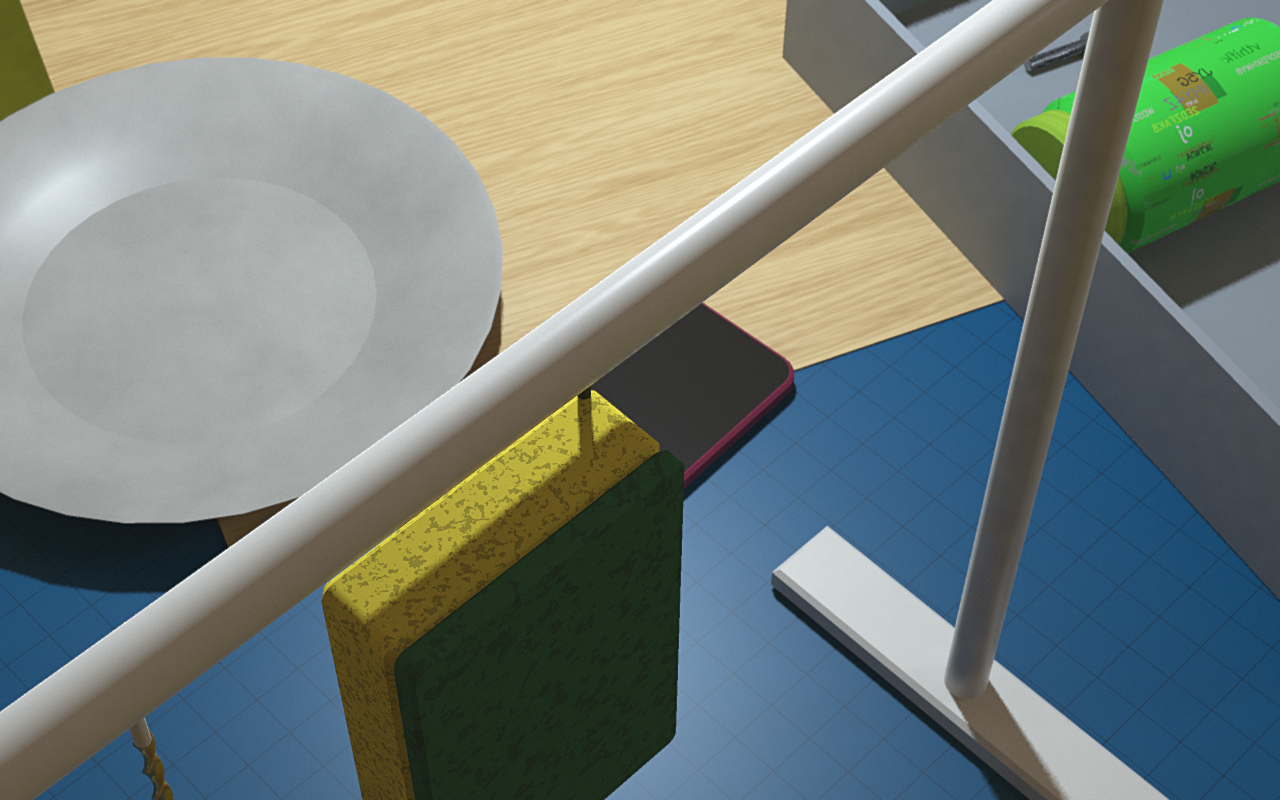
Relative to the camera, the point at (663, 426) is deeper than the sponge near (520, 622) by 16.6 inches.
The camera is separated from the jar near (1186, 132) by 33.8 inches.
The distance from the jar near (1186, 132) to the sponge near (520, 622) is 20.7 inches.
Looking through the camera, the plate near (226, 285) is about 34.9 inches away.
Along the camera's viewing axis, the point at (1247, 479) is 30.9 inches out.
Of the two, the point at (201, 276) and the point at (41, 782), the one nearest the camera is the point at (41, 782).
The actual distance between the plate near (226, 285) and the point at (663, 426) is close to 7.6 inches.
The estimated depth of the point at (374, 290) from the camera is 34.8 inches.
